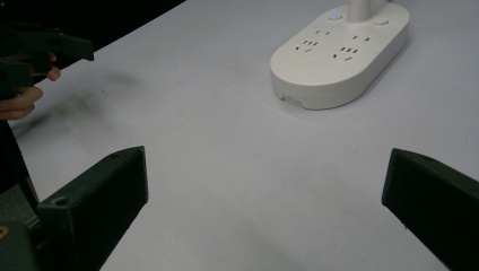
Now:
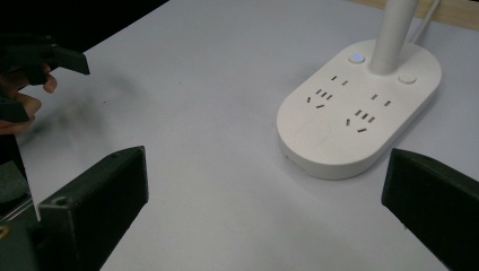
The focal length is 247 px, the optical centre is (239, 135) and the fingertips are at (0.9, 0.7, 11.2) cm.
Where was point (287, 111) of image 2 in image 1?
[279, 57]
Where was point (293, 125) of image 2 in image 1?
[286, 65]
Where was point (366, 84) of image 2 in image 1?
[346, 30]
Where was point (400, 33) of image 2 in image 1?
out of view
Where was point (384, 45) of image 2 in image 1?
out of view
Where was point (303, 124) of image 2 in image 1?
[295, 63]
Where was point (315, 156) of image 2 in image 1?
[310, 81]
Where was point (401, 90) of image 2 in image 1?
[377, 30]
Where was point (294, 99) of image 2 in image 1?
[284, 49]
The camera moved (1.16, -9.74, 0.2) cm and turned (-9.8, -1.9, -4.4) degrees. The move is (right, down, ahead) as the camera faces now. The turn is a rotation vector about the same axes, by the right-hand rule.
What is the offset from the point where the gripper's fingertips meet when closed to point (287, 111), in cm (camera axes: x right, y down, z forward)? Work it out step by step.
Match in image 1: (279, 57)
Lens distortion: small
With the camera's turn undone = (279, 57) rotated by (9.8, 1.9, 4.4) degrees = (299, 11)
Disparity in y = 11 - 111 = -100 px
Pixels from centre = 11 - 135 = -124 px
Depth = (focal length × move down - pixels from centre × move ahead) / disparity = (247 × (-9.74) - (-124) × 0.2) / (-100) = (-2405.78 - (-24.8)) / (-100) = -2380.98 / (-100) = 23.8 cm
Right of the camera = (x - centre x) × depth / focal length = (287 - 239) × 23.8 / 247 = 4.6 cm
Down from the camera = (y - centre y) × depth / focal length = (111 - 135) × 23.8 / 247 = -2.3 cm
Offset = (right, down, depth) - fingertips = (4.6, -2.3, 23.8) - (0.9, 0.7, 11.2) = (3.7, -3.0, 12.6) cm
Between the fingers? no
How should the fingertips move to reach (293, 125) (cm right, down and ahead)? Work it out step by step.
Match in image 1: (286, 65)
Lens distortion: small
With the camera's turn undone = (286, 65) rotated by (9.8, 1.9, 4.4) degrees = (305, 20)
Disparity in y = 20 - 125 = -105 px
Pixels from centre = 20 - 135 = -115 px
Depth = (focal length × move down - pixels from centre × move ahead) / disparity = (247 × (-9.74) - (-115) × 0.2) / (-105) = (-2405.78 - (-23)) / (-105) = -2382.78 / (-105) = 22.7 cm
Right of the camera = (x - centre x) × depth / focal length = (293 - 239) × 22.7 / 247 = 5.0 cm
Down from the camera = (y - centre y) × depth / focal length = (125 - 135) × 22.7 / 247 = -0.9 cm
Offset = (right, down, depth) - fingertips = (5.0, -0.9, 22.7) - (0.9, 0.7, 11.2) = (4.1, -1.6, 11.5) cm
Between the fingers? no
